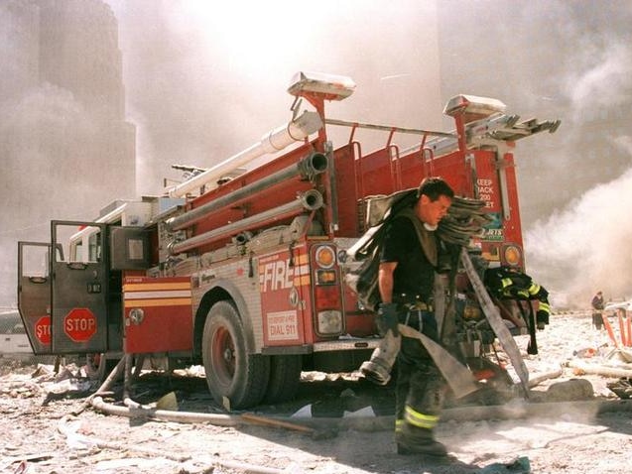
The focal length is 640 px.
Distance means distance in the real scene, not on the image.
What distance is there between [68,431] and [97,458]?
113 centimetres

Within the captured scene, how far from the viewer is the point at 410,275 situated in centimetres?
386

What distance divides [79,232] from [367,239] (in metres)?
7.03

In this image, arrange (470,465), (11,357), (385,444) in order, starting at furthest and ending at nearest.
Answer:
(11,357)
(385,444)
(470,465)

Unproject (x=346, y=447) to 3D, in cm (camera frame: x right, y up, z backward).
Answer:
(20, -135, -412)

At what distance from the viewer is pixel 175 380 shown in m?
8.98

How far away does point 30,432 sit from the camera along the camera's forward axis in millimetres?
5286

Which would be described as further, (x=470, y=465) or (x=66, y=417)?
(x=66, y=417)

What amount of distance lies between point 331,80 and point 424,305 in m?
2.17

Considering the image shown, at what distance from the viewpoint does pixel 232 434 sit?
15.9ft

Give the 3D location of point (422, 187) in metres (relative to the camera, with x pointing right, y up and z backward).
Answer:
(0.63, 0.29, -3.84)

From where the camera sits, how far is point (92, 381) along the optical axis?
9.22 m

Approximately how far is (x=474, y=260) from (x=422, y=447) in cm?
203

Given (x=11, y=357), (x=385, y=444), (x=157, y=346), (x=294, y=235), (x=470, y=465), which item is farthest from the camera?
(x=11, y=357)

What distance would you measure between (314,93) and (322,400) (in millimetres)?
2899

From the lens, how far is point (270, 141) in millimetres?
5713

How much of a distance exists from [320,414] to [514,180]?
9.11 ft

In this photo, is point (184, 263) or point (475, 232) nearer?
point (475, 232)

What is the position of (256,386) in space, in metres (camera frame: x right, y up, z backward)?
(-0.51, -1.28, -5.50)

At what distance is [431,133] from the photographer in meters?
5.92

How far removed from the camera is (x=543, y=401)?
4.97 meters

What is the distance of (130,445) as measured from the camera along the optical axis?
14.5 feet

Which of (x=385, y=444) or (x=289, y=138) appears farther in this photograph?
(x=289, y=138)
